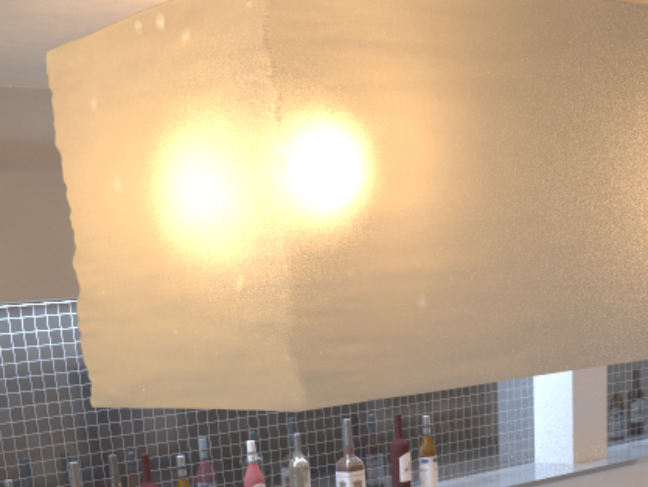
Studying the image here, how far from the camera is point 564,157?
1690mm

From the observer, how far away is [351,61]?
148 centimetres

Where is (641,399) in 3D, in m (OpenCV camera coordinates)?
(0.87, 0.41, 3.63)

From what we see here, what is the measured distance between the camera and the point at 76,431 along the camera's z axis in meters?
2.51

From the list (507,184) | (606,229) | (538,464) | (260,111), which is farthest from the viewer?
(538,464)

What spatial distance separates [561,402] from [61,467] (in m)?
1.35

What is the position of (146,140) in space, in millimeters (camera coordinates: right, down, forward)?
(-200, -103, 1596)

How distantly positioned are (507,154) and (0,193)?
1031mm

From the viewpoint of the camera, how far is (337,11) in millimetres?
1477

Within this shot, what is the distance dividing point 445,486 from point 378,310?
5.39 feet

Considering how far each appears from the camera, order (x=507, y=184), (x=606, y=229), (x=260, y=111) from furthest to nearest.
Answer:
(x=606, y=229) > (x=507, y=184) > (x=260, y=111)

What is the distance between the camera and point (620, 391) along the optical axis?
11.7 feet

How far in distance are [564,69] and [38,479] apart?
127 centimetres

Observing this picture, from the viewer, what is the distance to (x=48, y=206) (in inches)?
94.0

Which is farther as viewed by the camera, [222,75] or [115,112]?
[115,112]

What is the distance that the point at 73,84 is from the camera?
5.59 feet

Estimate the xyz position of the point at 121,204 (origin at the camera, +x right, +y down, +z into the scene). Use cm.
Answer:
(-24, -4, 164)

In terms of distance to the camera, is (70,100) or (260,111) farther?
(70,100)

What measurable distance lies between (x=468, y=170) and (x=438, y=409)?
1.62m

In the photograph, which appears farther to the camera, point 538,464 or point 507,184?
point 538,464

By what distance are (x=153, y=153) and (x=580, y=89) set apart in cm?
52

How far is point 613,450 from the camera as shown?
11.3ft

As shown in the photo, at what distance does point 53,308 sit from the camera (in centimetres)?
251
